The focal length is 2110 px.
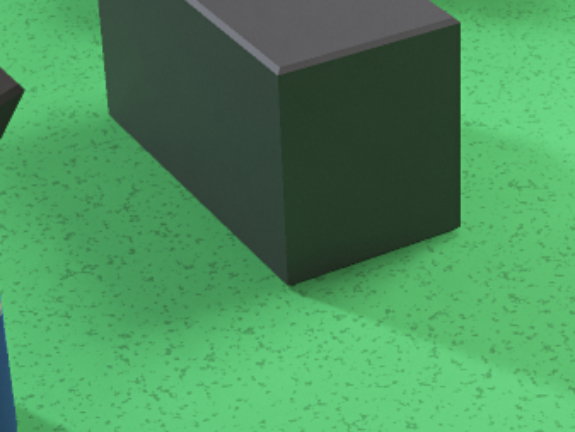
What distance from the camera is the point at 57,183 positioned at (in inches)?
24.96

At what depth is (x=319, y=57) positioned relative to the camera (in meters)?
0.551

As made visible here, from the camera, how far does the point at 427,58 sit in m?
0.567

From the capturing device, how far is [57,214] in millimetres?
619
